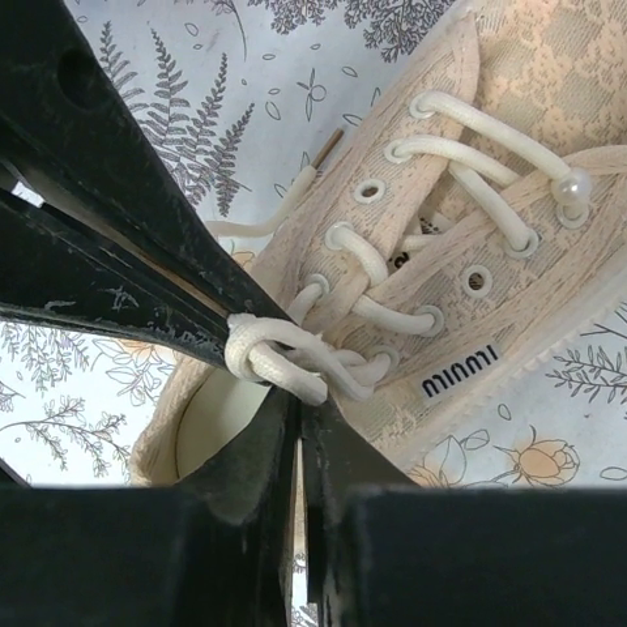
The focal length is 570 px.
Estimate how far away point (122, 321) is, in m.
0.10
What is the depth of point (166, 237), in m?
0.10
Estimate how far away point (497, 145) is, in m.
0.15
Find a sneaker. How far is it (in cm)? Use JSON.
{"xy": [530, 173], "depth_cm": 15.0}
